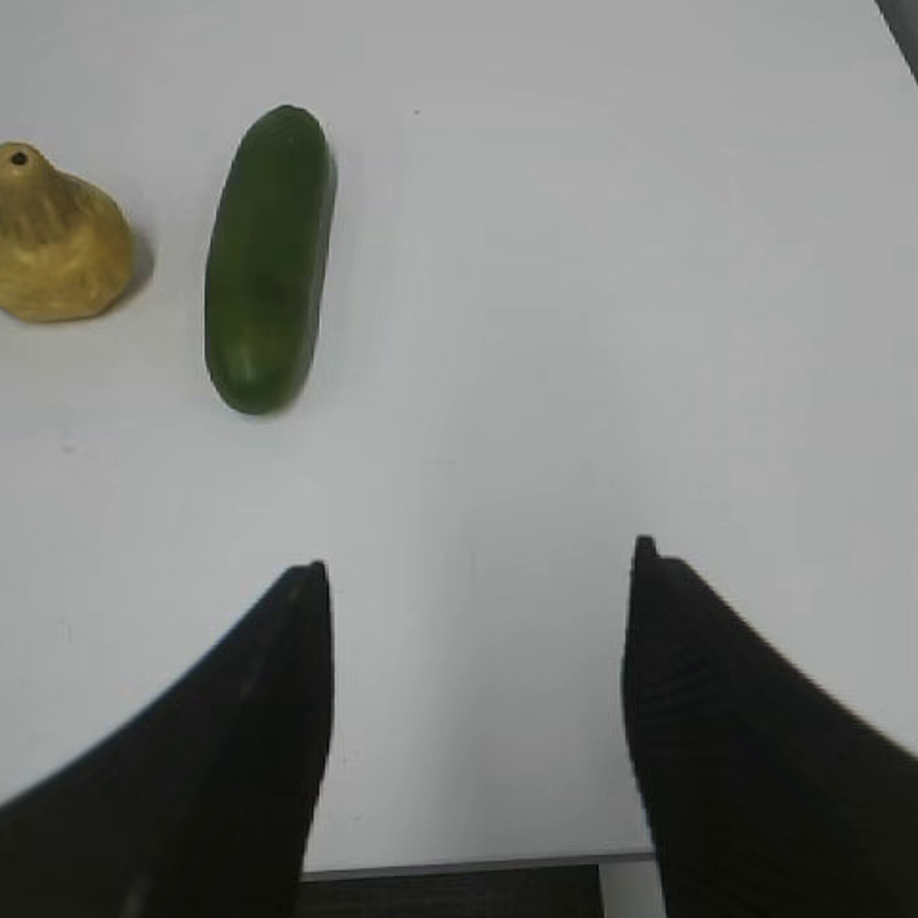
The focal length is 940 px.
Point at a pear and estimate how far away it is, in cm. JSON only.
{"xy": [39, 238], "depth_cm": 39.0}
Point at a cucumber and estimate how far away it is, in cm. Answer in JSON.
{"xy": [266, 259], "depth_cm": 40.9}
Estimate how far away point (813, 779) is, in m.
0.073
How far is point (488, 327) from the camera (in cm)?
43.7
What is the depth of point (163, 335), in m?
0.431
